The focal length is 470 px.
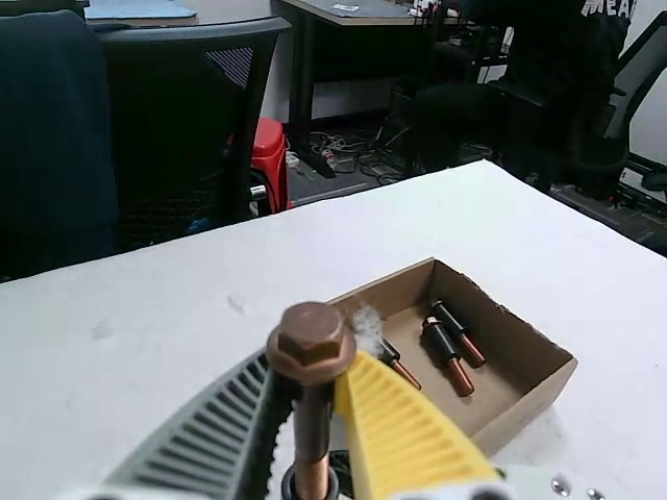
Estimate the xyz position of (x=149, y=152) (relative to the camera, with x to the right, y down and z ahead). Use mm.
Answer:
(-249, -132, 634)

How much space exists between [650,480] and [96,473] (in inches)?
15.09

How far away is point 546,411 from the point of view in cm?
37.8

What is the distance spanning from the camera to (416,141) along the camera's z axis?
1987mm

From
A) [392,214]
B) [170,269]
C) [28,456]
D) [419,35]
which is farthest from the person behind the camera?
[419,35]

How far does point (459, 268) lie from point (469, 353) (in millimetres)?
139

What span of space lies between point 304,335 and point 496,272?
1.507ft

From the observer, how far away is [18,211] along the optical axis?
0.484 m

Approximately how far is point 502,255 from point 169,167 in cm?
47.6

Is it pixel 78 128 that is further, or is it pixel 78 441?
pixel 78 128

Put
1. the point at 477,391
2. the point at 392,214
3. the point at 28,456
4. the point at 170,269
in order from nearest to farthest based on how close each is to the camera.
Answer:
the point at 28,456 < the point at 477,391 < the point at 170,269 < the point at 392,214

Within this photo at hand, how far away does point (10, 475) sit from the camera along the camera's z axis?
298 mm

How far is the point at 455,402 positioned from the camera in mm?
367

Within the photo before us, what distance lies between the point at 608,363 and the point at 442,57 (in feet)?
6.298

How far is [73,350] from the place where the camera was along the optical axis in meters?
0.383

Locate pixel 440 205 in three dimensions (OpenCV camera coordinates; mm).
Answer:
(143, -61, 638)

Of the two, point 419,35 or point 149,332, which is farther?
point 419,35

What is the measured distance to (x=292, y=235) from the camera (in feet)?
1.777

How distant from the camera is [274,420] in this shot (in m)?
0.099

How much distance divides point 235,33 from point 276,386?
56.5 centimetres

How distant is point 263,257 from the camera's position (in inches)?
19.82

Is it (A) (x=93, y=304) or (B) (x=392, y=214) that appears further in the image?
(B) (x=392, y=214)

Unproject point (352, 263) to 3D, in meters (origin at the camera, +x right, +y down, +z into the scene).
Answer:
(0.019, 0.013, 0.511)
